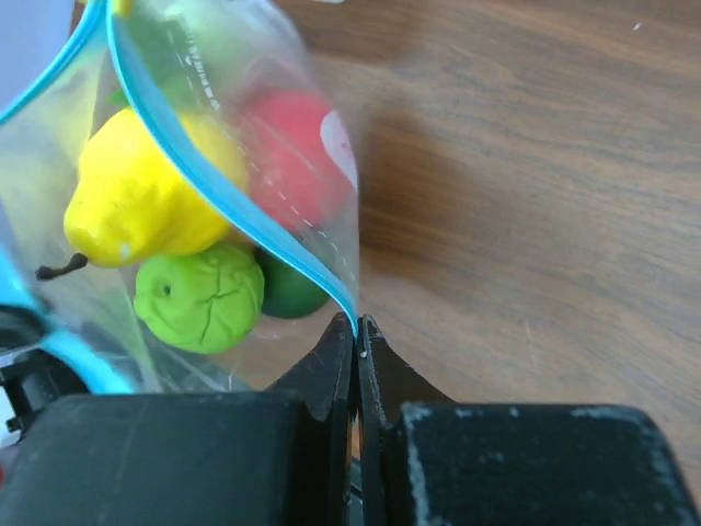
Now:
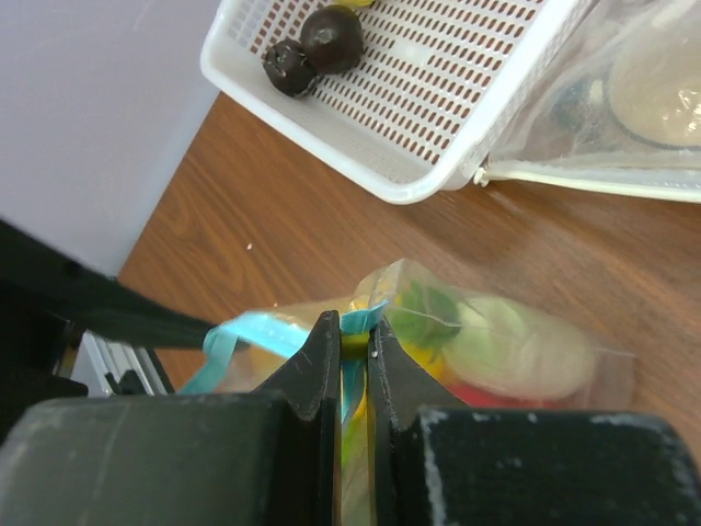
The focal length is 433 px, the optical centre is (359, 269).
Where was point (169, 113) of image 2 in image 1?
[24, 42]
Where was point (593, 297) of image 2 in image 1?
[485, 44]
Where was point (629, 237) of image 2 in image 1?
out of view
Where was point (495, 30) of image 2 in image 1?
out of view
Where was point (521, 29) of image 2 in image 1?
out of view
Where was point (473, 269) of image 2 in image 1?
[381, 66]
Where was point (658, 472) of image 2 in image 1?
on the gripper
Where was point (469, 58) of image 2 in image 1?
out of view
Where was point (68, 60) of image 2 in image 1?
out of view
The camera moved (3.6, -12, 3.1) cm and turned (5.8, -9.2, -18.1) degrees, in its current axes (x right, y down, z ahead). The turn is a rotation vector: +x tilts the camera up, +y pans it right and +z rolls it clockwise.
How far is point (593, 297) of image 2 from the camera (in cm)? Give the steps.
Match in image 1: (485, 44)
Lens distortion: small
Without the rotation = (485, 44) rotated by (-5.8, 9.2, 18.1) degrees = (617, 144)
Disparity in y = 144 − 297 = -153 px
Pixels from centre = 144 − 269 = -125 px
Depth = (focal length × move down − pixels from centre × move ahead) ÷ disparity = (433 × (-12) − (-125) × 3.1) ÷ (-153) = (-5196 − (-387.5)) ÷ (-153) = -4808.5 ÷ (-153) = 31.4 cm
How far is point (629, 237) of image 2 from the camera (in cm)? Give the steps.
Match in image 1: out of view, so can't triangulate
Depth ≈ 30.1 cm
